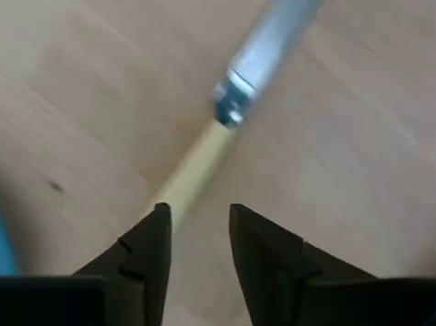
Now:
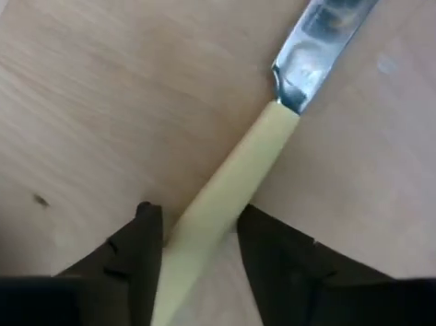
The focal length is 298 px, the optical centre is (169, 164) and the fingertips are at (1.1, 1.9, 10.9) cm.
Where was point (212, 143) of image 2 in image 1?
[174, 147]
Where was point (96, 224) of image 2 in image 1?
[94, 204]
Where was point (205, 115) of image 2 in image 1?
[169, 130]
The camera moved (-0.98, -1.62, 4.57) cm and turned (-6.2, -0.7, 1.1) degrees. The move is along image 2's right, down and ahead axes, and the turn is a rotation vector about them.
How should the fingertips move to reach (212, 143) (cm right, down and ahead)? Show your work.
Match in image 1: (174, 147)
Lens distortion: small
With the camera's turn undone = (174, 147) rotated by (6.2, 0.7, -1.1) degrees = (177, 114)
Shift in x = 177 - 212 = -35 px
Pixels from centre = 177 - 169 = 8 px
Depth = (focal length * move right - pixels from centre * move ahead) / shift = (298 * (-0.98) - 8 * 4.57) / (-35) = (-292.04 - 36.56) / (-35) = -328.6 / (-35) = 9.4 cm
Right of the camera = (x - centre x) * depth / focal length = (212 - 169) * 9.4 / 298 = 1.4 cm
Down from the camera = (y - centre y) * depth / focal length = (143 - 164) * 9.4 / 298 = -0.7 cm
Offset = (right, down, depth) - fingertips = (1.4, -0.7, 9.4) - (1.1, 1.9, 10.9) = (0.3, -2.6, -1.5) cm
Between the fingers? no
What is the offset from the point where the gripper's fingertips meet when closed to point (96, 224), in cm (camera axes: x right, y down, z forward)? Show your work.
Match in image 1: (94, 204)
Lens distortion: small
With the camera's turn undone = (94, 204) rotated by (6.2, 0.7, -1.1) degrees = (99, 173)
Shift in y = 173 - 224 = -51 px
Pixels from centre = 173 - 164 = 9 px
Depth = (focal length * move down - pixels from centre * move ahead) / shift = (298 * (-1.62) - 9 * 4.57) / (-51) = (-482.76 - 41.13) / (-51) = -523.89 / (-51) = 10.3 cm
Right of the camera = (x - centre x) * depth / focal length = (96 - 169) * 10.3 / 298 = -2.5 cm
Down from the camera = (y - centre y) * depth / focal length = (224 - 164) * 10.3 / 298 = 2.1 cm
Offset = (right, down, depth) - fingertips = (-2.5, 2.1, 10.3) - (1.1, 1.9, 10.9) = (-3.6, 0.2, -0.6) cm
Between the fingers? maybe
